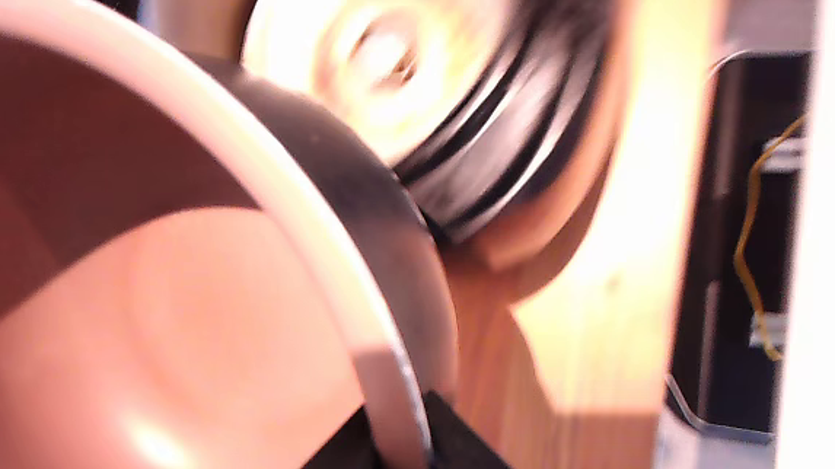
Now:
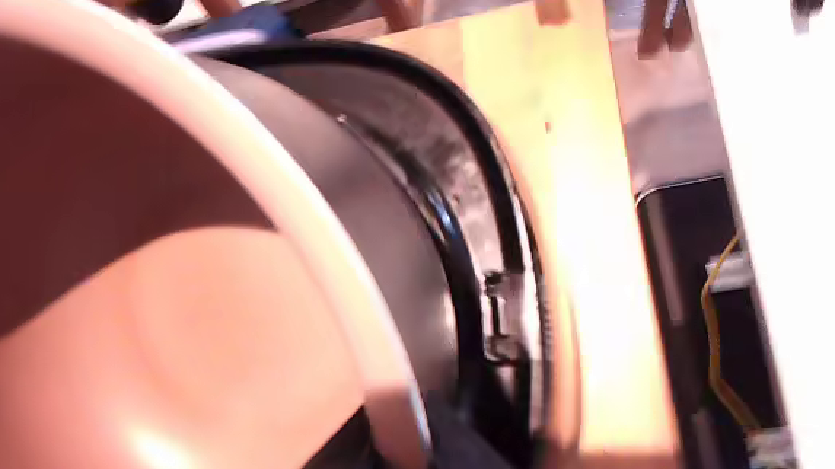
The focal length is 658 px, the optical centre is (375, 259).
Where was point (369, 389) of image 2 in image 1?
moved
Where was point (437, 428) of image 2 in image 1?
on the gripper
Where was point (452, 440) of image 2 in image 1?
on the gripper
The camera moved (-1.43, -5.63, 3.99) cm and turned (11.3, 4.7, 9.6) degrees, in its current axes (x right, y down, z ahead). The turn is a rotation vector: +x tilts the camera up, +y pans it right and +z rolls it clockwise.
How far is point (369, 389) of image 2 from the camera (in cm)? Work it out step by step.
Same point in image 1: it moved, so can't triangulate
Depth ~ 10.1 cm
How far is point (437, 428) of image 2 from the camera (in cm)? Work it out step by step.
Same point in image 1: it moves with the camera, so can't triangulate
Depth ~ 11.2 cm
